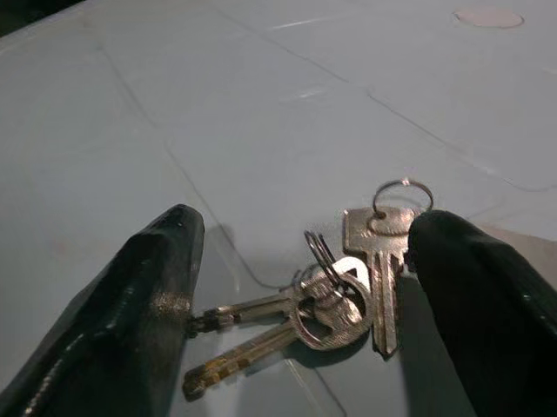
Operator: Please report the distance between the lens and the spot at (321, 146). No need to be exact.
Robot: 16 centimetres
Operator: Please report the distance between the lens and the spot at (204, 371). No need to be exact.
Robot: 9 centimetres
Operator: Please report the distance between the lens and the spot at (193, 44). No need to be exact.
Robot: 26 centimetres
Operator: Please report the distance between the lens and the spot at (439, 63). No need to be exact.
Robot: 22 centimetres
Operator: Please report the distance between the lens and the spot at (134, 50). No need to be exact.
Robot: 26 centimetres
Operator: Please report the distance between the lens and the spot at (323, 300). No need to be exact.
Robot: 10 centimetres
